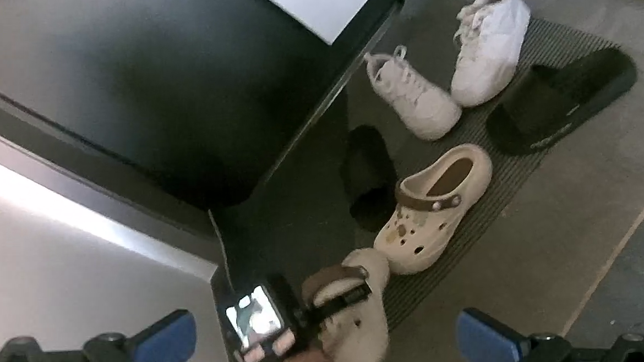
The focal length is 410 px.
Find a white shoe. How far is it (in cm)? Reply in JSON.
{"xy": [434, 198], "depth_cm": 61.3}
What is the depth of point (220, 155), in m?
1.172
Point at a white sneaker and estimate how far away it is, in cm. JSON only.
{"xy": [428, 111], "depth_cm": 74.1}
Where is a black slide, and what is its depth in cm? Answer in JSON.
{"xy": [550, 102], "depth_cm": 53.9}
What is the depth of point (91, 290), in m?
0.775
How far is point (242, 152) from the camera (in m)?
1.194
